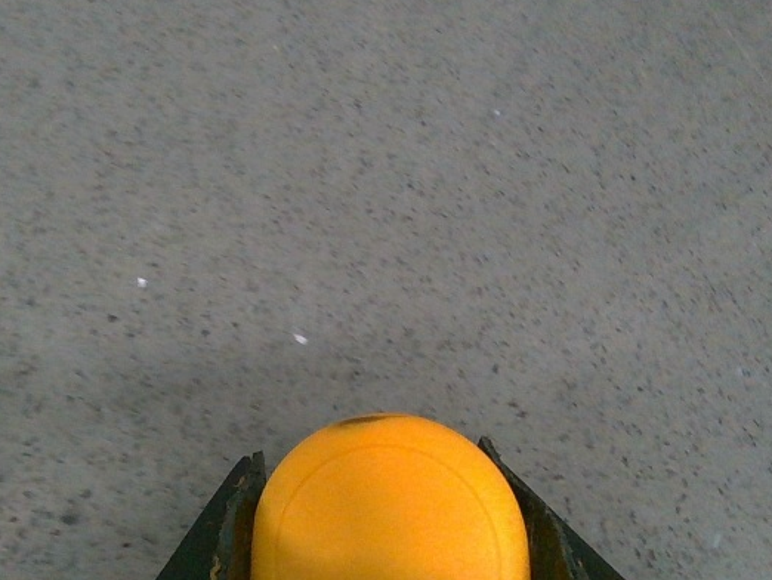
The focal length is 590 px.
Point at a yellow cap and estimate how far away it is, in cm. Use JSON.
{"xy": [389, 574], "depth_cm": 7.3}
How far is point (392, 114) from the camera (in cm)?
26.0
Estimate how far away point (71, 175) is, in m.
0.220
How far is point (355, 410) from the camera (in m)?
0.194
